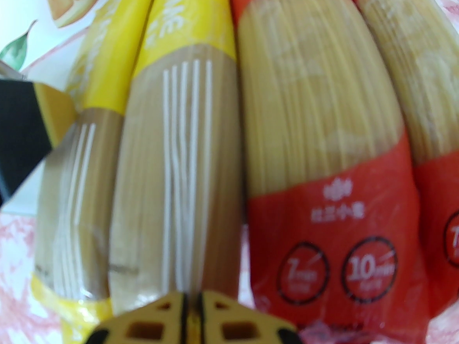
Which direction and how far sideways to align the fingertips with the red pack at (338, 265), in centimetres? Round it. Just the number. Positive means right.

4

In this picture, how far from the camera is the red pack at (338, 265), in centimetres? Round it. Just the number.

6

